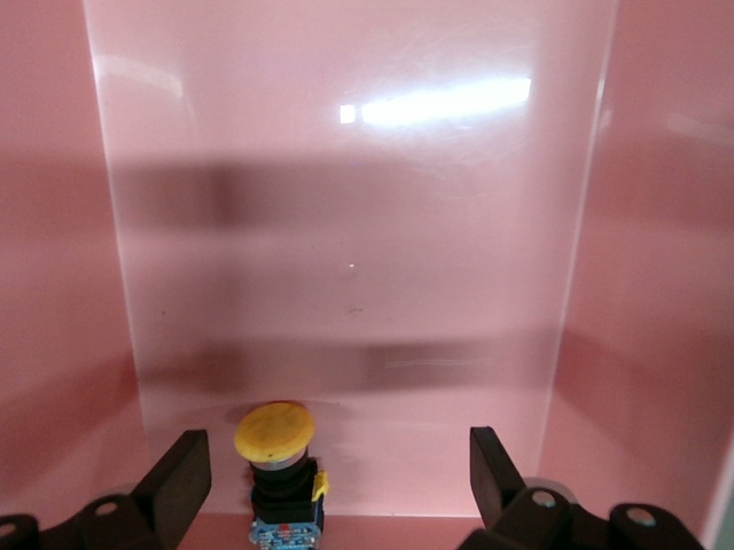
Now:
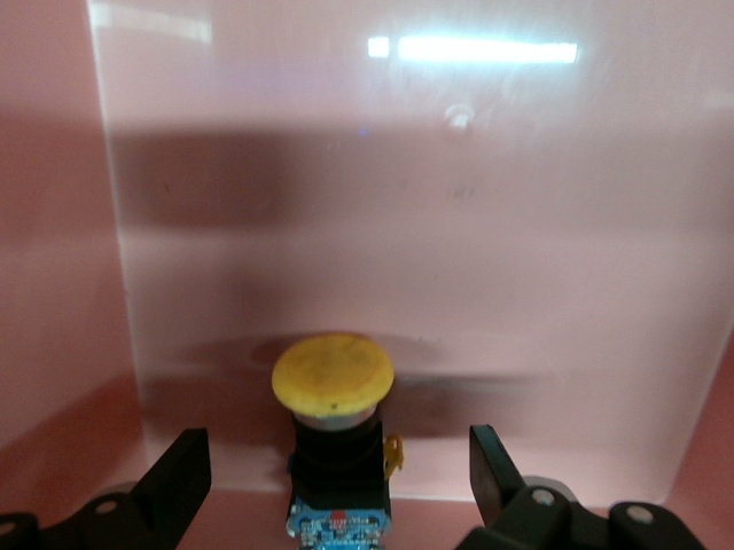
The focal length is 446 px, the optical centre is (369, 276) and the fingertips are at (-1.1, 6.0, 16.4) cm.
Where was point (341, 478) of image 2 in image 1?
[283, 501]
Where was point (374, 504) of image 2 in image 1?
[307, 519]
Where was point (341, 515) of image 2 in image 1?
[285, 527]
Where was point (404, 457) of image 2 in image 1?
[327, 485]
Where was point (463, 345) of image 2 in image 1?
[368, 406]
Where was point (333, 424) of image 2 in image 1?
[274, 466]
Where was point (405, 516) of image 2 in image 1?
[332, 527]
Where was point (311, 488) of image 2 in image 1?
[264, 509]
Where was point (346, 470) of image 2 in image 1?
[286, 496]
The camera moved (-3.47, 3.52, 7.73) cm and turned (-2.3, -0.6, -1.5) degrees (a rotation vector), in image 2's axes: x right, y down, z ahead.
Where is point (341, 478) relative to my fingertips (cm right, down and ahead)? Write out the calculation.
In image 1: (283, 501)
Lens distortion: small
With the camera's turn undone = (283, 501) rotated by (2.3, 0.6, 1.5) degrees = (284, 476)
Parallax in x = 284 − 341 = -57 px
Pixels from centre = 284 − 369 = -85 px
Depth = (focal length × move right − pixels from centre × move ahead) / parallax = (446 × (-3.47) − (-85) × 7.73) / (-57) = (-1547.62 − (-657.05)) / (-57) = -890.57 / (-57) = 15.6 cm
Right of the camera = (x − centre x) × depth / focal length = (341 − 369) × 15.6 / 446 = -1.0 cm
Down from the camera = (y − centre y) × depth / focal length = (478 − 276) × 15.6 / 446 = 7.1 cm
Offset = (right, down, depth) − fingertips = (-1.0, 7.1, 15.6) − (-1.1, 6.0, 16.4) = (0.1, 1.1, -0.8) cm
Between the fingers? maybe
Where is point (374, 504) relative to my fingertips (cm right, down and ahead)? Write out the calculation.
In image 1: (307, 519)
Lens distortion: small
With the camera's turn undone = (307, 519) rotated by (2.3, 0.6, 1.5) degrees = (307, 494)
Parallax in x = 307 − 374 = -67 px
Pixels from centre = 307 − 369 = -62 px
Depth = (focal length × move right − pixels from centre × move ahead) / parallax = (446 × (-3.47) − (-62) × 7.73) / (-67) = (-1547.62 − (-479.26)) / (-67) = -1068.36 / (-67) = 15.9 cm
Right of the camera = (x − centre x) × depth / focal length = (374 − 369) × 15.9 / 446 = 0.2 cm
Down from the camera = (y − centre y) × depth / focal length = (504 − 276) × 15.9 / 446 = 8.1 cm
Offset = (right, down, depth) − fingertips = (0.2, 8.1, 15.9) − (-1.1, 6.0, 16.4) = (1.3, 2.1, -0.5) cm
Between the fingers? no
